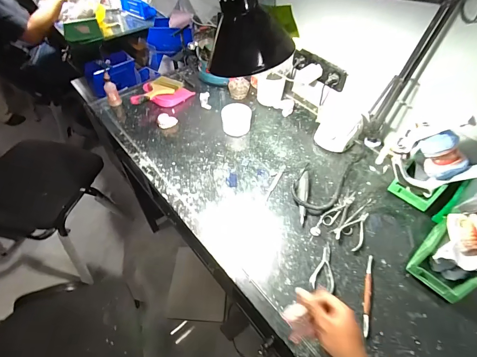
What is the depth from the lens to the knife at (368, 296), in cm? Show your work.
Opposite edges: (370, 255), (364, 337)
Real size parallel to the image plane ~ 17.7 cm
Apparent size = sqrt((370 - 364)**2 + (337 - 255)**2) = 82 px
Focal length ~ 280 px
Depth = focal length * real size / apparent size = 280 * 17.7 / 82 = 60.4 cm
